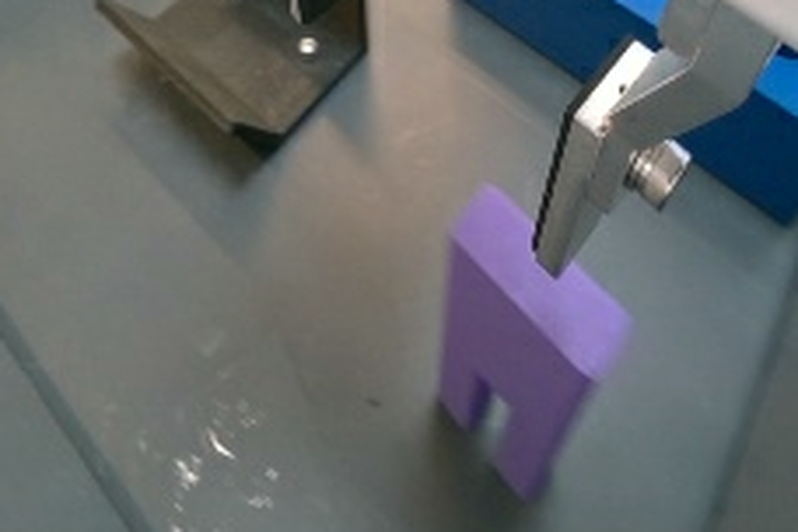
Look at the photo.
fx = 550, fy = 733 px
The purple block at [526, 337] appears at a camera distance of 0.160 m.
